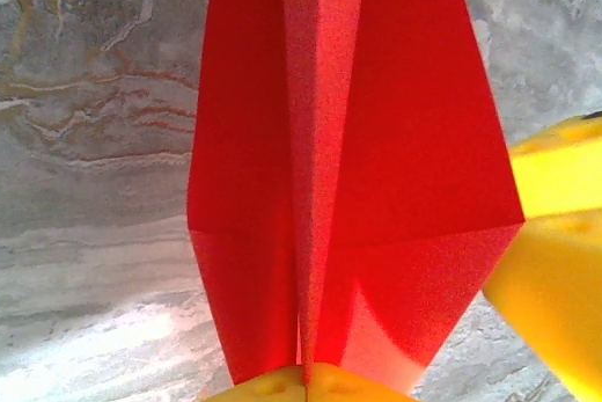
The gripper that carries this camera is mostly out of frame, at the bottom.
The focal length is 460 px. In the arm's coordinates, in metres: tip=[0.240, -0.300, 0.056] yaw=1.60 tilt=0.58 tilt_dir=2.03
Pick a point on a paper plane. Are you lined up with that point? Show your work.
Paper plane: at (349, 161)
Going straight down, the gripper lands at: (226, 315)
Error right in the image ≈ 0.006 m
Error up in the image ≈ 0.046 m
Image right, in the arm's axes = (cos(yaw), sin(yaw)) = (cos(1.60), sin(1.60)) = (-0.029, 1.000)
Image up, in the arm's axes = (-sin(yaw), cos(yaw)) = (-1.000, -0.029)
Move = error right × image right + error up × image up = 0.006 × (-0.029, 1.000) + 0.046 × (-1.000, -0.029) = (-0.046, 0.005) m
New position = tip + move = (0.240, -0.300) + (-0.046, 0.005) = (0.194, -0.295) m
Distance to move = √((-0.046)² + 0.005²) = 0.046 m
Lined up (within 0.02 m)? 0.046 ≥ 0.02, so no
